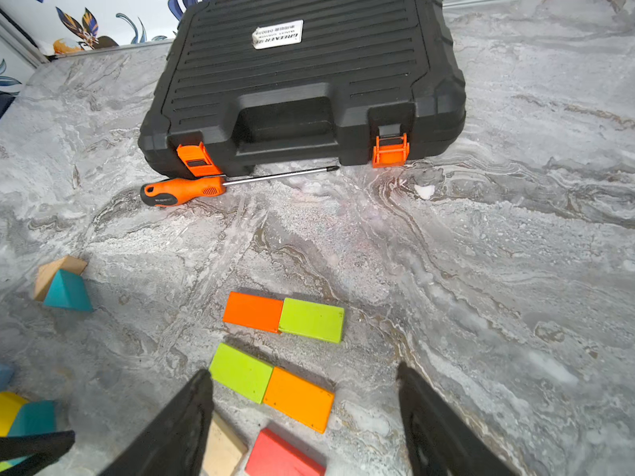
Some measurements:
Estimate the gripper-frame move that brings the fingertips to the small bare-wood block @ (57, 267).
12.1 inches to the left / 3.7 inches down / 8.2 inches forward

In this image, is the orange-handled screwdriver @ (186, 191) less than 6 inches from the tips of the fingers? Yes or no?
no

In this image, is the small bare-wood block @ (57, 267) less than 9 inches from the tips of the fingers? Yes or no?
no

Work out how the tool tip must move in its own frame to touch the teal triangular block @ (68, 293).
11.1 inches to the left / 4.4 inches down / 7.3 inches forward

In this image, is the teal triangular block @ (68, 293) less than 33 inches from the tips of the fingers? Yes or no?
yes

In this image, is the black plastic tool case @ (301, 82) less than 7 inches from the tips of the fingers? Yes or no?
no

